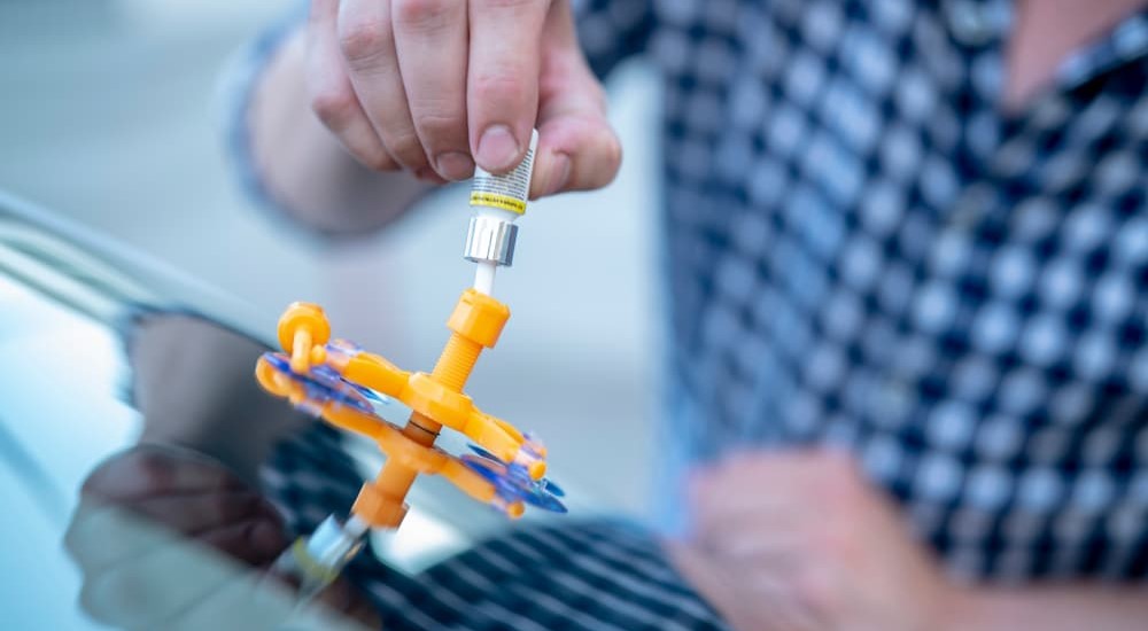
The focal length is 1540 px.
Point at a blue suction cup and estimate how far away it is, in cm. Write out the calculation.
Position in the image: (325, 384)
Edges: (263, 358), (373, 406)
Size in pixels = √((373 - 263)² + (406 - 358)²) = 120 px
Real size ≈ 3.1 cm
Depth = focal length · real size / size in pixels = 1540 · 3.1 / 120 = 39.8 cm
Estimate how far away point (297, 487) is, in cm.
39.3
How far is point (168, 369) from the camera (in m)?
0.42
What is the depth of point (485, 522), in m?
0.41
